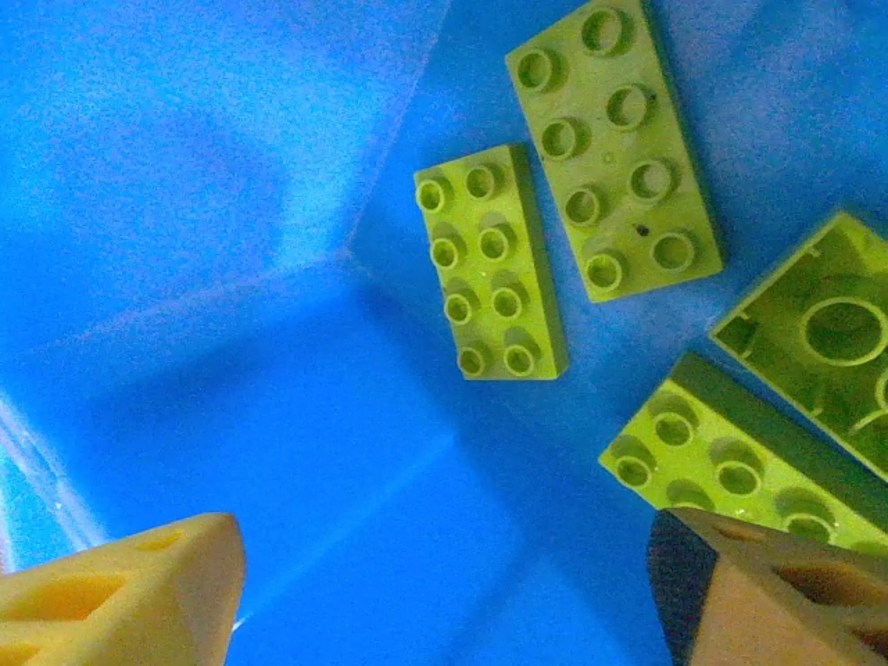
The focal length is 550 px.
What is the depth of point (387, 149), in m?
0.17
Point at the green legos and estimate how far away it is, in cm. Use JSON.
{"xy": [491, 264], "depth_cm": 15.2}
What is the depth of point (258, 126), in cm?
12.4
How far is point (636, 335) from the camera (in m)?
0.14
